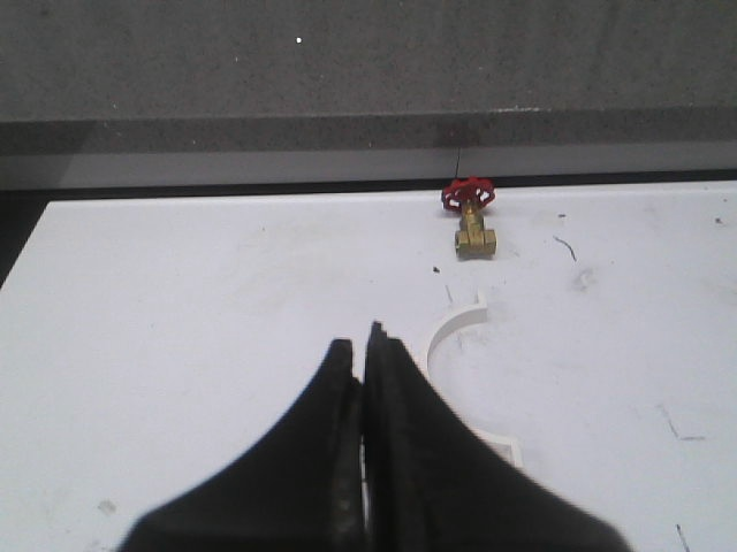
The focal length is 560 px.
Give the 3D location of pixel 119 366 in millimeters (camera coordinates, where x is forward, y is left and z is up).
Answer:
(444, 195, -90)

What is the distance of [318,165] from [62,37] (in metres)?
0.34

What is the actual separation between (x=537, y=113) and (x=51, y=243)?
472 millimetres

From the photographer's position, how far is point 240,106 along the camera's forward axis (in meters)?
0.53

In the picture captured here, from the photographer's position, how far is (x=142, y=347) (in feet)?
1.49

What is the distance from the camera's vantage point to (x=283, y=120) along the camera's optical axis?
0.53 m

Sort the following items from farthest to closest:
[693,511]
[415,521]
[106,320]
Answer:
[106,320] → [693,511] → [415,521]

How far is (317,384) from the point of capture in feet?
0.34

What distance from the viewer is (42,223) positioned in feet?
1.83

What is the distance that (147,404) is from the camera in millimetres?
420

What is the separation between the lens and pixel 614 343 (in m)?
0.45

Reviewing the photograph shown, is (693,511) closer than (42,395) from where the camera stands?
Yes

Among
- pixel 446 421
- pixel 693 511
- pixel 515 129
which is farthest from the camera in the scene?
pixel 515 129

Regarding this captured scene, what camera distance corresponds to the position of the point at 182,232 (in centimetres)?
54.8

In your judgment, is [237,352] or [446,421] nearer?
[446,421]

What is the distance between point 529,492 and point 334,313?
415mm

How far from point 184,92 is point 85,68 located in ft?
0.41

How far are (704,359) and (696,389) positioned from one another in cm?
3.1

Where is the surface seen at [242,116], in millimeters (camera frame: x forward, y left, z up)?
(523, 117, 124)

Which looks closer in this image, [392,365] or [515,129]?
[392,365]

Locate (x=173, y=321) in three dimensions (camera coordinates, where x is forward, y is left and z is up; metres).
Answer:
(0.474, 0.164, -0.059)

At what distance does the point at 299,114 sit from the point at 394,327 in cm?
21.6

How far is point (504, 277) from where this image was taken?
503mm
